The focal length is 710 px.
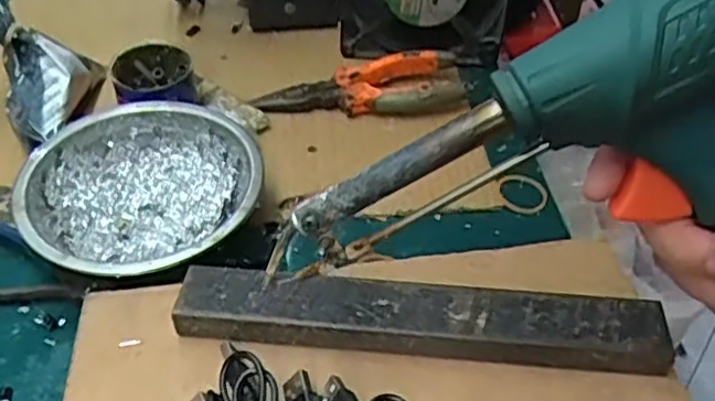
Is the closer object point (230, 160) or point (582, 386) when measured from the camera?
point (582, 386)

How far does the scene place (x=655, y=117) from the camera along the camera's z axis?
8.97 inches

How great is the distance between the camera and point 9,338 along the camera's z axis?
358 mm

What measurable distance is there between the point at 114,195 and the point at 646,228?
0.287 metres

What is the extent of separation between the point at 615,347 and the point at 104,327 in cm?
22.1

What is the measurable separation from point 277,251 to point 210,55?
302 mm

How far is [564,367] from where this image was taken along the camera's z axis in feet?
0.993

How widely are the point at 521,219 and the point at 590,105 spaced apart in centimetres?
20.0

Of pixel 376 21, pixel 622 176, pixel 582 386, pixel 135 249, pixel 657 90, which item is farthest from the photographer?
pixel 376 21

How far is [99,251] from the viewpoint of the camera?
38.5 cm

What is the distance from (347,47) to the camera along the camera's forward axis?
0.528m

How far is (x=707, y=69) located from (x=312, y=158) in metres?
0.275

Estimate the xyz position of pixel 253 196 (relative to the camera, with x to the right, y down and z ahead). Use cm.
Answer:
(-5.4, -0.2, 37.3)

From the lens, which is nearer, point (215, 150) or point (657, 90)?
point (657, 90)

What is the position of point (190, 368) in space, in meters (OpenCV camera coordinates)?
(-0.070, 0.071, 0.300)

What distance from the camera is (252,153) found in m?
0.400

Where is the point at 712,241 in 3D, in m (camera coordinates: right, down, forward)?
(0.124, 0.014, 0.249)

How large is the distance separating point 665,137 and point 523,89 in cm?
5.0

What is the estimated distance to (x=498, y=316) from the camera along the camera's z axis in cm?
30.5

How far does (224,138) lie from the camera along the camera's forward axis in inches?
16.37

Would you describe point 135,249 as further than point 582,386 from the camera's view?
Yes

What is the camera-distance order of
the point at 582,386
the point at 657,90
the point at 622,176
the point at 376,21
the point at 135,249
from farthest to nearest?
the point at 376,21
the point at 135,249
the point at 582,386
the point at 622,176
the point at 657,90

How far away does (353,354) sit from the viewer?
308mm
